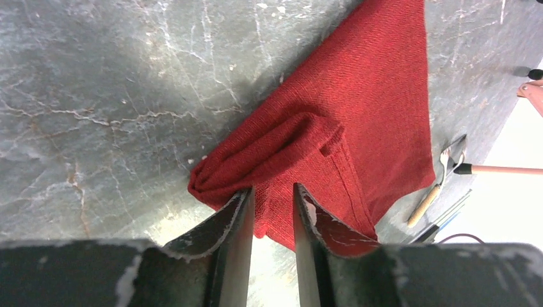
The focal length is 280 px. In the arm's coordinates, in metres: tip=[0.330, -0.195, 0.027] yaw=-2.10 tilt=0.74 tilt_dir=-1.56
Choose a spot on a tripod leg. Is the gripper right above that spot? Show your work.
Tripod leg: at (506, 169)
Where the gripper would land: (267, 184)
Error right in the picture ≈ 0.413 m
Error up in the picture ≈ -0.138 m, after correcting for the viewing angle (in raw pixels, the point is above the landing spot)
Picture right, in the arm's axes = (cos(yaw), sin(yaw)) = (cos(-2.10), sin(-2.10)) = (-0.505, -0.863)
Picture up, in the arm's axes = (-sin(yaw), cos(yaw)) = (0.863, -0.505)
Move = error right × picture right + error up × picture up = 0.413 × (-0.505, -0.863) + (-0.138) × (0.863, -0.505) = (-0.328, -0.287) m
New position = tip + move = (0.330, -0.195) + (-0.328, -0.287) = (0.002, -0.482) m
Length of the move = √((-0.328)² + (-0.287)²) = 0.436 m
Lined up (within 0.02 m)? 0.436 ≥ 0.02, so no
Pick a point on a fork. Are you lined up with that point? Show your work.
Fork: at (444, 158)
Where the gripper would land: (267, 184)
Error right in the picture ≈ 0.334 m
Error up in the picture ≈ -0.119 m, after correcting for the viewing angle (in raw pixels, the point is above the landing spot)
Picture right, in the arm's axes = (cos(yaw), sin(yaw)) = (cos(-2.10), sin(-2.10)) = (-0.505, -0.863)
Picture up, in the arm's axes = (-sin(yaw), cos(yaw)) = (0.863, -0.505)
Move = error right × picture right + error up × picture up = 0.334 × (-0.505, -0.863) + (-0.119) × (0.863, -0.505) = (-0.271, -0.228) m
New position = tip + move = (0.330, -0.195) + (-0.271, -0.228) = (0.059, -0.423) m
Length of the move = √((-0.271)² + (-0.228)²) = 0.354 m
Lined up (within 0.02 m)? 0.354 ≥ 0.02, so no
